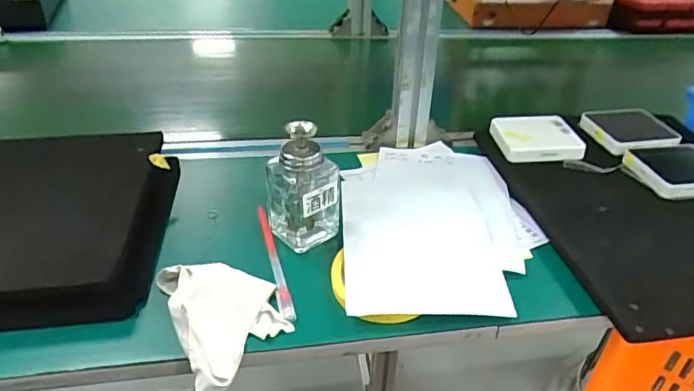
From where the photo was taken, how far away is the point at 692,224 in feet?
1.629

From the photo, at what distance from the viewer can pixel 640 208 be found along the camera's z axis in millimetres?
515

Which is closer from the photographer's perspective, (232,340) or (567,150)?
(232,340)

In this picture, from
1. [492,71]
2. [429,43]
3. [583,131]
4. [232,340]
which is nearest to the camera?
[232,340]

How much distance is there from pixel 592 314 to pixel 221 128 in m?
0.667

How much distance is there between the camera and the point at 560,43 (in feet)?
3.230

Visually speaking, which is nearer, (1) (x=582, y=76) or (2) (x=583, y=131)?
(2) (x=583, y=131)

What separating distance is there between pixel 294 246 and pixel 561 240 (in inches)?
10.19

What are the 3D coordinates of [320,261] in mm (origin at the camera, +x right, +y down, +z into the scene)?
(-25, 62, 479)

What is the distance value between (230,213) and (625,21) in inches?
36.37

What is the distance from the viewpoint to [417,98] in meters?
0.605

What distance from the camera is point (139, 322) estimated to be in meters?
0.418

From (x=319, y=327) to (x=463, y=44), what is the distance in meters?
0.745

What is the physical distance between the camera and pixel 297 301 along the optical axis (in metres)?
0.445

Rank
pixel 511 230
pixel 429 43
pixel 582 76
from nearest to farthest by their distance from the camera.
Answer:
pixel 511 230
pixel 429 43
pixel 582 76

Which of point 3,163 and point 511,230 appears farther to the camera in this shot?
point 3,163

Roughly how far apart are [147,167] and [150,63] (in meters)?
0.426

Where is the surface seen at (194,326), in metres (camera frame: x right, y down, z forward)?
(-0.117, 0.101, 0.399)

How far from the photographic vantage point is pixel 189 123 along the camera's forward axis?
36.23 inches

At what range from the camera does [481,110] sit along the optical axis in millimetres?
1084

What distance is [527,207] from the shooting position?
0.540 m

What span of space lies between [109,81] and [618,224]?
89.5 cm

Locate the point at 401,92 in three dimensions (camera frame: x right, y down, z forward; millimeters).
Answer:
(64, -121, 592)
